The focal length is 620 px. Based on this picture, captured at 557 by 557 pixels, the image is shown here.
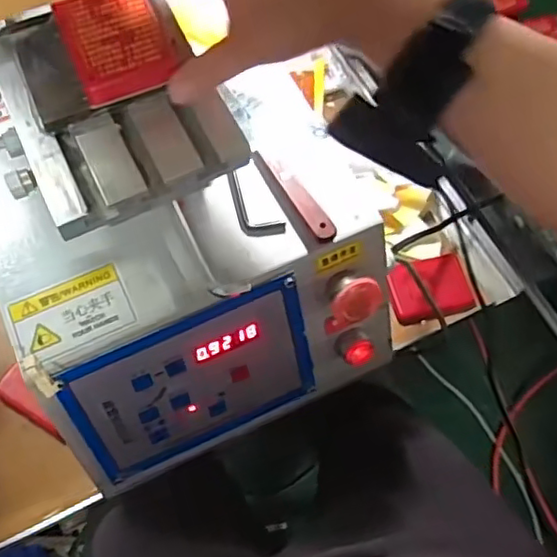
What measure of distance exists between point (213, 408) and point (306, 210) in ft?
0.582

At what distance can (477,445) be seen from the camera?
1254mm

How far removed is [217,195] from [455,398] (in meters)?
0.956

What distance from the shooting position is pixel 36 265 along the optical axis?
0.436 meters

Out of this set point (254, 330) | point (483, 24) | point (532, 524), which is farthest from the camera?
point (532, 524)

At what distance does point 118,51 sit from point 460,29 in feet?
0.597

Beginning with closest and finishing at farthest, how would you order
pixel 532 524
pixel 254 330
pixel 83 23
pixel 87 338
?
pixel 83 23 → pixel 87 338 → pixel 254 330 → pixel 532 524

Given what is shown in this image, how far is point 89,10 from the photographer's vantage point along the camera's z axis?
355mm

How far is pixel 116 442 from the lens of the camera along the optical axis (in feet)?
1.536

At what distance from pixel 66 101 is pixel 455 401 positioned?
3.599 feet

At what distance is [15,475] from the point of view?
0.541 meters

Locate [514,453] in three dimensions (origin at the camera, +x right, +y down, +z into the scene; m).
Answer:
(0.444, 0.332, 1.231)

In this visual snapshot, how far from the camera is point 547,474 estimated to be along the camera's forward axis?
1296mm

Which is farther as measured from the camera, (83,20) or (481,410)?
(481,410)

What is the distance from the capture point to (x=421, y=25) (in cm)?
30.4

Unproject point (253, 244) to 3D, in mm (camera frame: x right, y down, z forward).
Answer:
(-19, -25, 450)

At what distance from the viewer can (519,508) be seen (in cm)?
121.6

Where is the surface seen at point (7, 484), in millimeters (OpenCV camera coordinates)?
(-243, 185, 538)

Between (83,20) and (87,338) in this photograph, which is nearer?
(83,20)

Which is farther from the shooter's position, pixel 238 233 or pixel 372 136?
pixel 238 233

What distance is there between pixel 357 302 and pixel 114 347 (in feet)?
0.582

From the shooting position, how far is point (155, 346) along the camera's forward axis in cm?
43.9

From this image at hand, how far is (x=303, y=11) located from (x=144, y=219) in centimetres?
18.5
